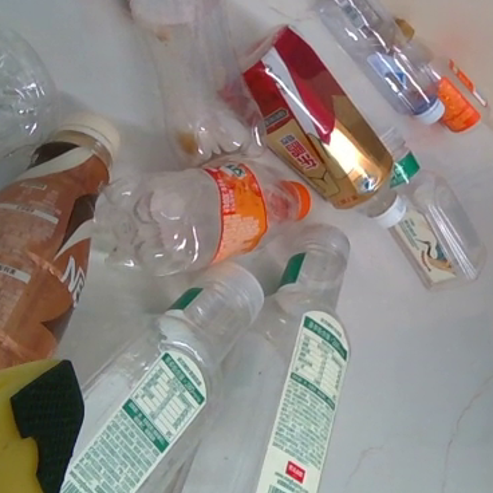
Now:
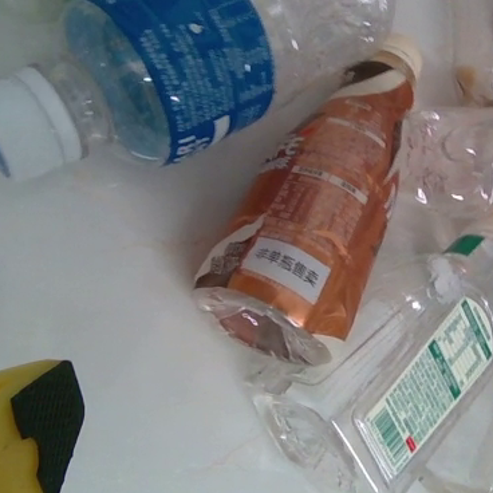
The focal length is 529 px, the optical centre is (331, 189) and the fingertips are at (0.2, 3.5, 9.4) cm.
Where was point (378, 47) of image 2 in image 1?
[55, 128]
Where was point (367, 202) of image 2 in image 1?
[31, 280]
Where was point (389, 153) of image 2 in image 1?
[64, 228]
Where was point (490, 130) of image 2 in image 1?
[182, 190]
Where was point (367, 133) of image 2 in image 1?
[36, 212]
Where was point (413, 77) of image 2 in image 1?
[105, 151]
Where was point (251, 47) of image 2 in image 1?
out of view
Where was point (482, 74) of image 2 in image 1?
[195, 136]
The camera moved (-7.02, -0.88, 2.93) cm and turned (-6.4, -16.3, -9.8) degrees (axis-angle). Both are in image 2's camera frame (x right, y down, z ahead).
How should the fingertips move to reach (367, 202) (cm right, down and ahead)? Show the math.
Same point in image 1: (31, 280)
Lens distortion: small
Without the rotation = (31, 280) rotated by (6.4, 16.3, 9.8) degrees = (203, 179)
Disparity in x = 203 - 367 = -164 px
Pixels from centre = 203 - 331 = -128 px
Depth = (focal length * move right - pixels from centre * move ahead) / disparity = (529 * (-7.02) - (-128) * 2.93) / (-164) = (-3713.58 - (-375.04)) / (-164) = -3338.54 / (-164) = 20.4 cm
Right of the camera = (x - centre x) * depth / focal length = (367 - 331) * 20.4 / 529 = 1.4 cm
Down from the camera = (y - centre y) * depth / focal length = (202 - 189) * 20.4 / 529 = 0.5 cm
Offset = (right, down, depth) - fingertips = (1.4, 0.5, 20.4) - (0.2, 3.5, 9.4) = (1.2, -3.0, 11.0) cm
Between the fingers? no
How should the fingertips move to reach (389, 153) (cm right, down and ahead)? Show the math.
Same point in image 1: (64, 228)
Lens distortion: small
Without the rotation = (64, 228) rotated by (6.4, 16.3, 9.8) degrees = (235, 138)
Disparity in x = 235 - 389 = -154 px
Pixels from centre = 235 - 331 = -96 px
Depth = (focal length * move right - pixels from centre * move ahead) / disparity = (529 * (-7.02) - (-96) * 2.93) / (-154) = (-3713.58 - (-281.28)) / (-154) = -3432.3 / (-154) = 22.3 cm
Right of the camera = (x - centre x) * depth / focal length = (389 - 331) * 22.3 / 529 = 2.4 cm
Down from the camera = (y - centre y) * depth / focal length = (153 - 189) * 22.3 / 529 = -1.5 cm
Offset = (right, down, depth) - fingertips = (2.4, -1.5, 22.3) - (0.2, 3.5, 9.4) = (2.2, -5.0, 12.9) cm
Between the fingers? no
